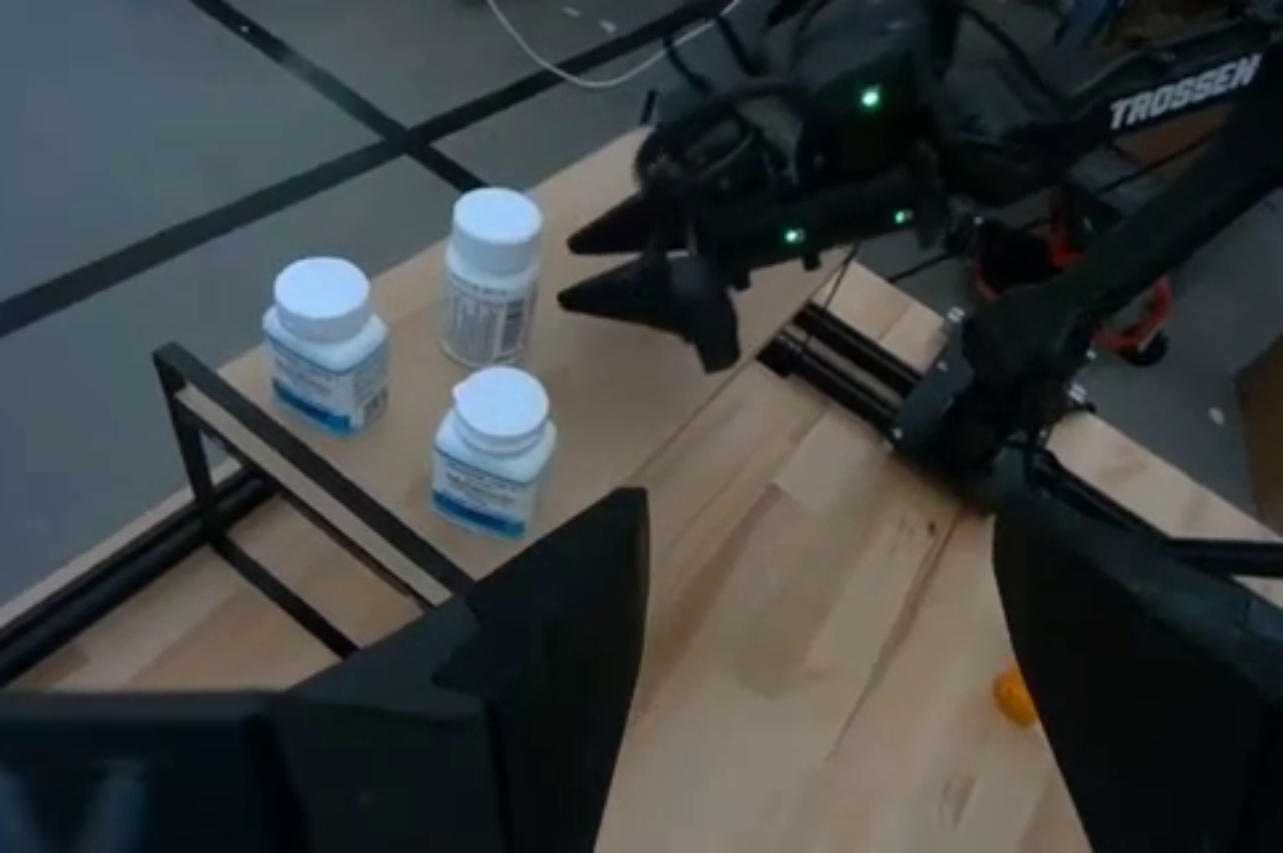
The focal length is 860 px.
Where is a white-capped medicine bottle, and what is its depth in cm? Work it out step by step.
Position in the image: (327, 332)
Edge pixels: (266, 345), (388, 345)
Size in pixels = 388 - 266 = 122 px
Physical size ≈ 5.4 cm
Depth = focal length · physical size / size in pixels = 860 · 5.4 / 122 = 38.1 cm
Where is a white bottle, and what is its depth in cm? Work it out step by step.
Position in the image: (497, 438)
Edge pixels: (439, 433), (546, 465)
Size in pixels = √((546 - 439)² + (465 - 433)²) = 112 px
Physical size ≈ 4.8 cm
Depth = focal length · physical size / size in pixels = 860 · 4.8 / 112 = 36.9 cm
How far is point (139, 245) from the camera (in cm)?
169.7
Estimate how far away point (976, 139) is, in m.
0.426
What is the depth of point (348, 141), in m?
2.087
